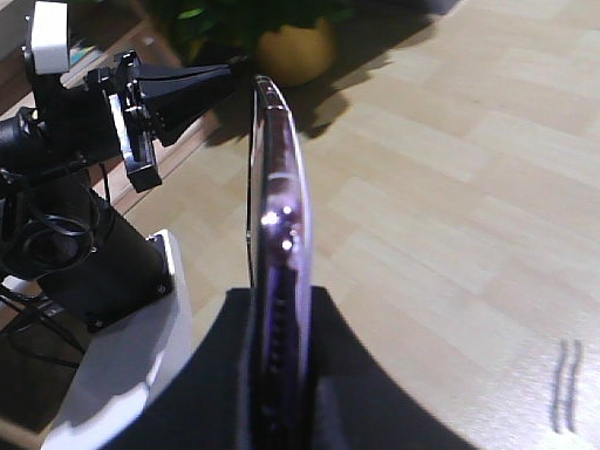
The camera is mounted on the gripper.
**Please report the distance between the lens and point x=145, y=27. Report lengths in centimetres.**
I'd say 169.6 centimetres.

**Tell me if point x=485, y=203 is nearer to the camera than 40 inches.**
nope

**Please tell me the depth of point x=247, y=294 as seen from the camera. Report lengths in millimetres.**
The camera is 109 millimetres from point x=247, y=294.

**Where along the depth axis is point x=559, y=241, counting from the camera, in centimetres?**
132.1 centimetres, roughly.

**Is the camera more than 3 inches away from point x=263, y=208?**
yep

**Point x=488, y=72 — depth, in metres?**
Depth: 1.723 metres.

